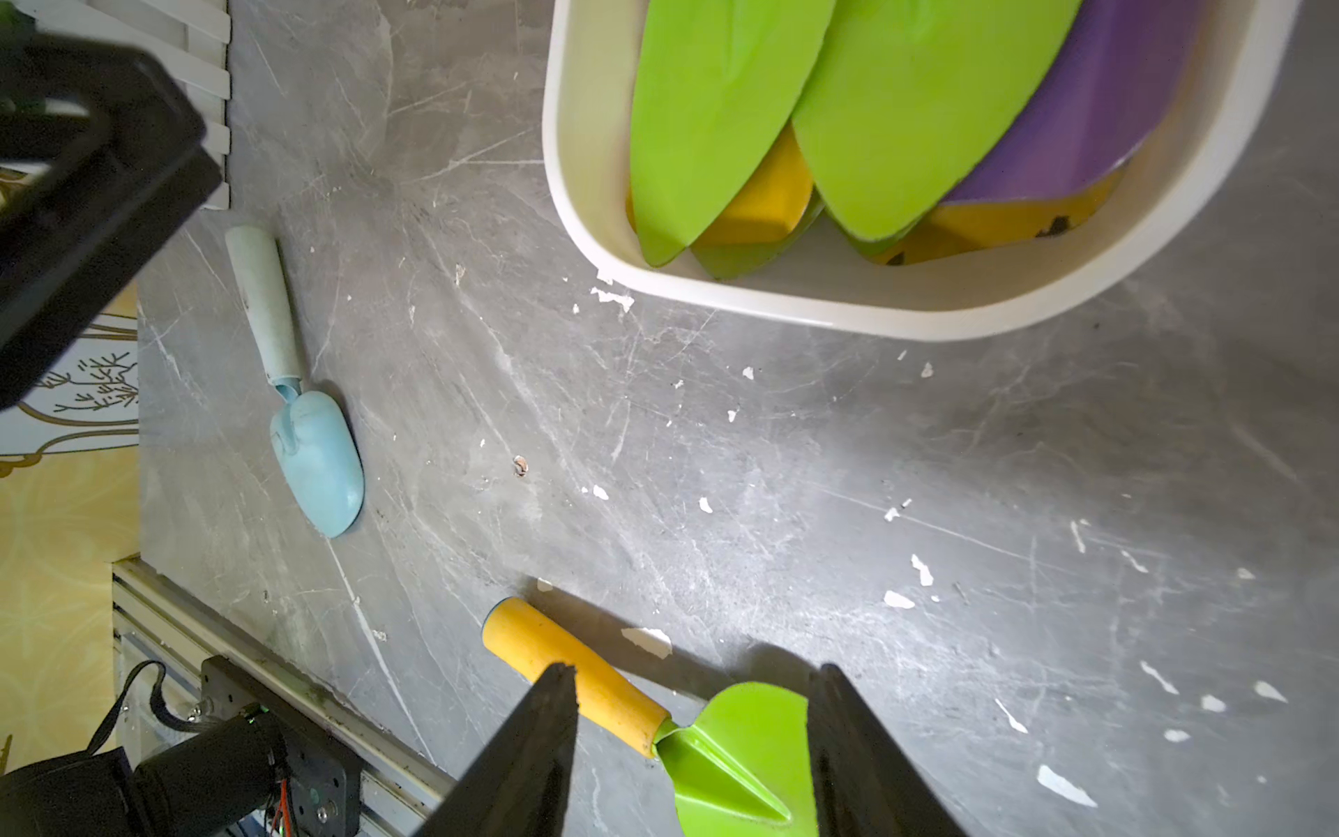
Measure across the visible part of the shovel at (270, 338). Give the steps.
Real size ~ 19.9 cm
Edges: (228, 231), (346, 528)
Size in the image = sqrt((346 - 228)**2 + (528 - 231)**2) = 320 px
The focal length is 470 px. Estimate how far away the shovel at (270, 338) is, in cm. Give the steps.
Distance = focal length * real size / size in the image = 470 * 19.9 / 320 = 29.2 cm
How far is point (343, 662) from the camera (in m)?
0.325
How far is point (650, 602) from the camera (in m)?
0.218
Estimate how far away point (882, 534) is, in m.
0.174
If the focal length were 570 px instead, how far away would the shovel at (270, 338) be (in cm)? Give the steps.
Distance = focal length * real size / size in the image = 570 * 19.9 / 320 = 35.4 cm
